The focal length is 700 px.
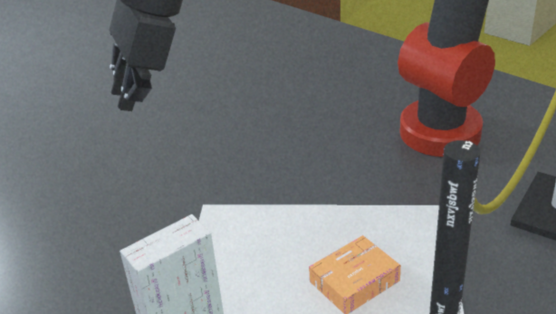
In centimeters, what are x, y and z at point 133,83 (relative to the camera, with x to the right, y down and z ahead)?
(-14.5, -7.4, 70.6)

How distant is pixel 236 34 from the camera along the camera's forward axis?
4.901ft

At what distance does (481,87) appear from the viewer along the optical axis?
1.06 metres

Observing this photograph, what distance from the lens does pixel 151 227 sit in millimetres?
1011

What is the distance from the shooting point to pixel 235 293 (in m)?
0.90

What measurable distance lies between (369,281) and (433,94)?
34.9 centimetres

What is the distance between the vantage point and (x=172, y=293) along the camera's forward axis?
74.1cm

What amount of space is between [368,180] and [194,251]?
407 mm

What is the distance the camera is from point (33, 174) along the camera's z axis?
113.4 cm

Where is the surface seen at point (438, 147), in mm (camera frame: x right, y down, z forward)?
(249, -14, 1089)

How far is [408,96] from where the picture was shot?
1.25 metres

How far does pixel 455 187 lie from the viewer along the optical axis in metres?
0.45

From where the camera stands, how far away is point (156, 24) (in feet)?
2.16

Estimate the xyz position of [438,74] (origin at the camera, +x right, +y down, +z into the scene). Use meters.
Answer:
(0.236, -0.121, 1.027)
